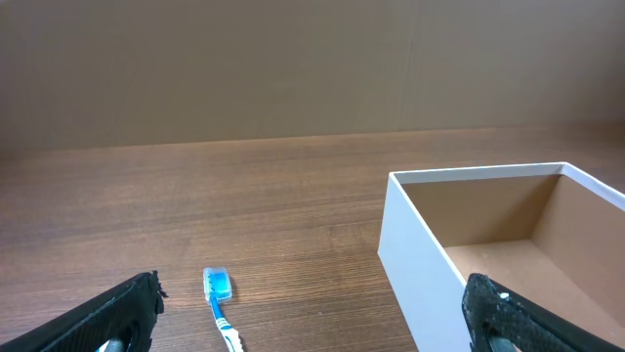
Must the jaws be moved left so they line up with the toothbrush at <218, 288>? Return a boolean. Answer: True
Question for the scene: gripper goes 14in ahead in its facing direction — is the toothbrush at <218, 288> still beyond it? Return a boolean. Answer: False
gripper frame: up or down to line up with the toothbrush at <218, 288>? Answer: Down
